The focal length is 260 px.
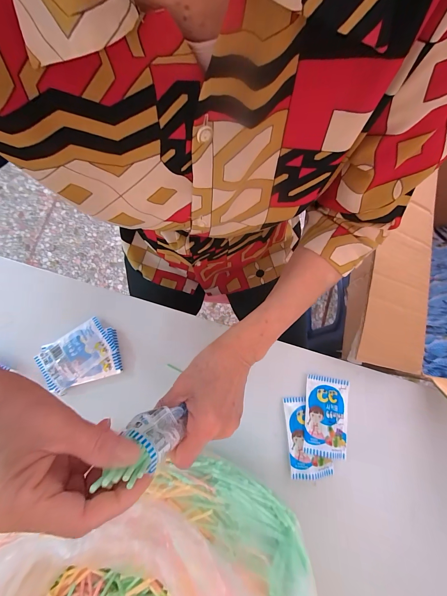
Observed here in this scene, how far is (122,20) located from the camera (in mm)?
138

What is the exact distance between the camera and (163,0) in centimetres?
14.5

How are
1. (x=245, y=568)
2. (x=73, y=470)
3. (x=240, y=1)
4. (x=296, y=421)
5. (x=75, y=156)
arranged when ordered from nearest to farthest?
(x=240, y=1)
(x=73, y=470)
(x=75, y=156)
(x=245, y=568)
(x=296, y=421)

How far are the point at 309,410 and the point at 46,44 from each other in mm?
442

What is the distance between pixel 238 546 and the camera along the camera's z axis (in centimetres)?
26.1

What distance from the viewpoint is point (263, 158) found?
226 mm

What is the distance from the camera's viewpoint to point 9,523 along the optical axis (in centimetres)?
13.8

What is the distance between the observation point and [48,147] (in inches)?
7.99

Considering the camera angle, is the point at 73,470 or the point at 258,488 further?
the point at 258,488

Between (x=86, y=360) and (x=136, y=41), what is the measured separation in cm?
35.9

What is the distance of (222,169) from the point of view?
22.9 cm

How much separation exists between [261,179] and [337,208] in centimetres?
9.8

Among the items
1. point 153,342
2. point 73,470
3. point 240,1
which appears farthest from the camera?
point 153,342

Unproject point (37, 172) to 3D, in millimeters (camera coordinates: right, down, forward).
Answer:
(-156, -105, 221)

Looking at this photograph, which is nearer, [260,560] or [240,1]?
[240,1]

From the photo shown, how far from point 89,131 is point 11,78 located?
0.162ft

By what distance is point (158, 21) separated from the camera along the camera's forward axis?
0.149 metres

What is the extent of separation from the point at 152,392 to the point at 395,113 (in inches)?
16.17

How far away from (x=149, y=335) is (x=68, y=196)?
0.231 meters

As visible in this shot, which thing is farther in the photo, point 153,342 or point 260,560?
point 153,342

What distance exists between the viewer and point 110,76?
183 mm

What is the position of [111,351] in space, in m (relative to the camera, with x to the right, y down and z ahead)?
(-0.164, 0.079, 0.388)

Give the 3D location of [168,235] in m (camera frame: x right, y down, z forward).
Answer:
(-0.084, -0.095, 0.403)
